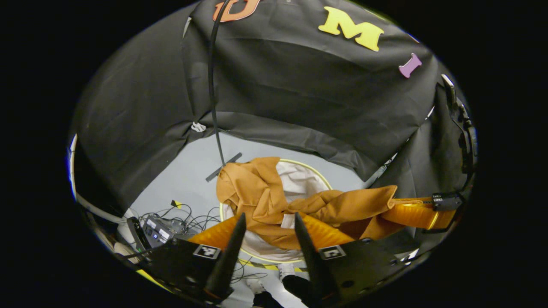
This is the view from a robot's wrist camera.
Of the spot at column 231, row 66 and the spot at column 318, row 163, the camera is farther from the spot at column 318, row 163.
Of the spot at column 209, row 65 and the spot at column 178, row 73, the one farther from the camera is the spot at column 178, row 73.
Going straight from the spot at column 209, row 65 to the spot at column 350, row 125 covers thirty-five inches.
Looking through the camera, the spot at column 239, row 64 is about twenty-two inches away.
The depth of the spot at column 350, row 125 is thirty-two inches.
Looking through the camera, the spot at column 369, row 123 is about twenty-nine inches away.
